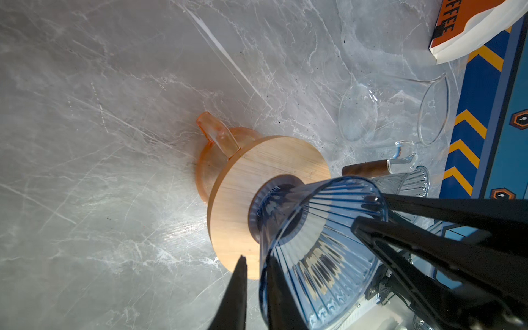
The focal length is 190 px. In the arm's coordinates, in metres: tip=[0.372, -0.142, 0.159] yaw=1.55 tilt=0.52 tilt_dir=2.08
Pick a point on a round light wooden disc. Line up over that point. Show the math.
Round light wooden disc: at (274, 156)
Spot straight below the gripper: (226, 222)
Gap right in the picture ≈ 0.040 m
Gap up in the picture ≈ 0.043 m
Picture right, in the arm's axes = (cos(yaw), sin(yaw)) = (cos(1.55), sin(1.55)) = (0.021, 1.000)
Picture up, in the arm's axes = (-sin(yaw), cos(yaw)) = (-1.000, 0.021)
Move = gap right * picture right + gap up * picture up = 0.040 * (0.021, 1.000) + 0.043 * (-1.000, 0.021) = (-0.042, 0.041) m
New position = tip + move = (0.372, -0.142) + (-0.042, 0.041) = (0.330, -0.101) m
Length of the move = sqrt((-0.042)^2 + 0.041^2) = 0.059 m
Lined up before the move (within 0.02 m)? 0.059 >= 0.02, so no
